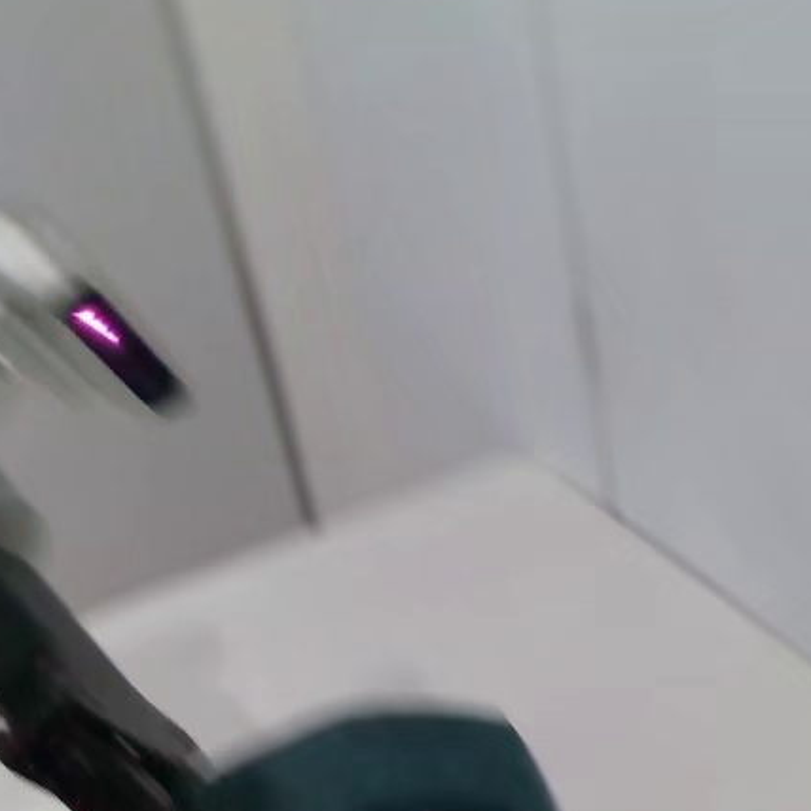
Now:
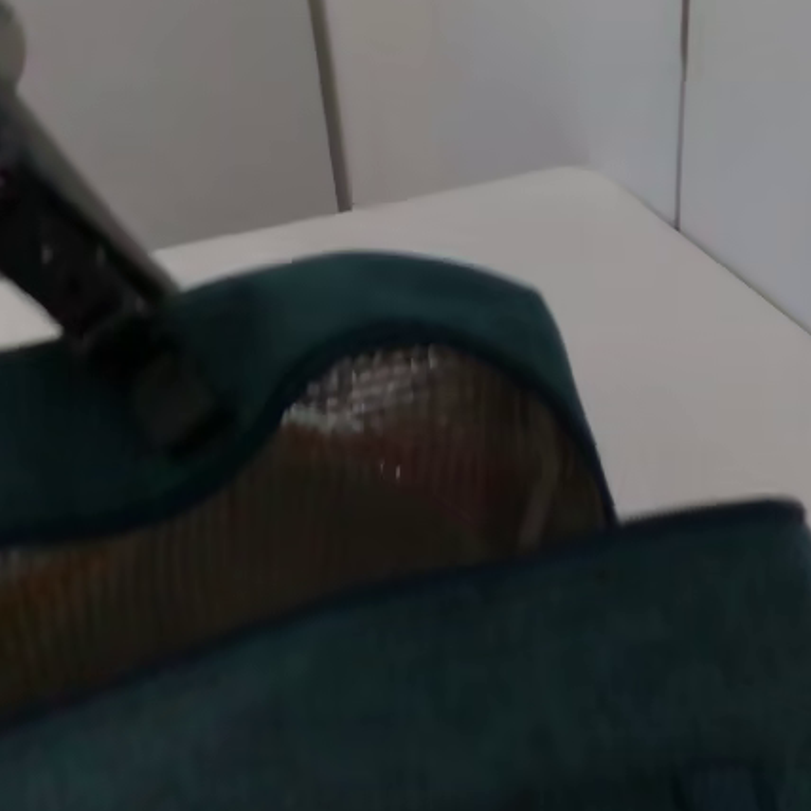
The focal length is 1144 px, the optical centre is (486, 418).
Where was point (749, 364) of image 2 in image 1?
[727, 675]
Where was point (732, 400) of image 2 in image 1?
[716, 715]
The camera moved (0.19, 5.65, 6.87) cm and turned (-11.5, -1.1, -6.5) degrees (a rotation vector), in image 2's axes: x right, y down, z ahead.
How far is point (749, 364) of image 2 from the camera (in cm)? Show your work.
Same point in image 1: (727, 675)
Lens distortion: small
With the camera's turn undone = (727, 675) rotated by (11.5, 1.1, 6.5) degrees = (726, 468)
Shift in y = 468 - 364 = 104 px
Pixels from centre = 468 - 418 = 50 px
Depth = (focal length * move down - pixels from centre * move ahead) / shift = (1144 * 5.65 - 50 * 6.87) / 104 = (6463.6 - 343.5) / 104 = 6120.1 / 104 = 58.8 cm
